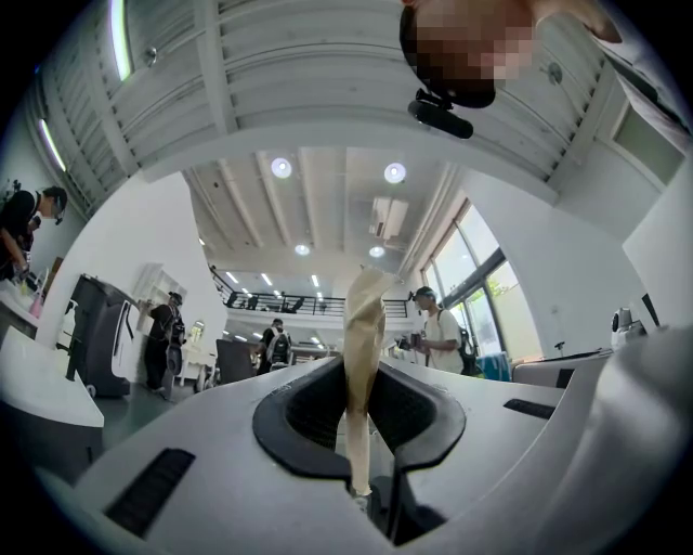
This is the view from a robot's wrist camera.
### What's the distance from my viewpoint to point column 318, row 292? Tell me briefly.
In camera coordinates, point column 318, row 292 has a depth of 28.2 feet.

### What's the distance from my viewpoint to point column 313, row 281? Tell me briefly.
In camera coordinates, point column 313, row 281 has a depth of 26.7 feet.

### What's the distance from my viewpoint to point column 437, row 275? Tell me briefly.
In camera coordinates, point column 437, row 275 has a depth of 16.9 feet.

